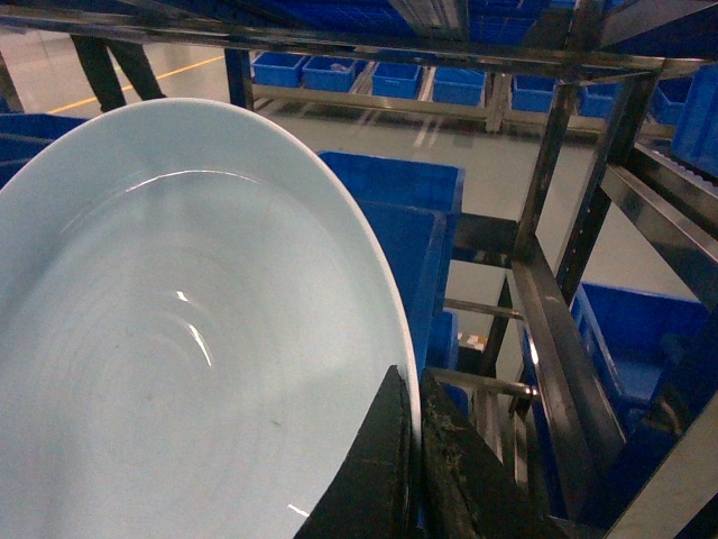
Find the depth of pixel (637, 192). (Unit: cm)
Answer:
Roughly 68.1cm.
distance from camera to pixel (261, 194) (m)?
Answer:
Estimated at 0.127m.
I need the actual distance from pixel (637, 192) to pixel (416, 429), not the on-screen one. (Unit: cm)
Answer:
Around 74.0cm, point to point.
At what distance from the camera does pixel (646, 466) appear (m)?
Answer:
Estimated at 0.290m.
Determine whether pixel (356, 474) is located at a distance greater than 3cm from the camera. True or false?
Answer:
true
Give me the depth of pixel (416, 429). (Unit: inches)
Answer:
I'd estimate 3.3in.
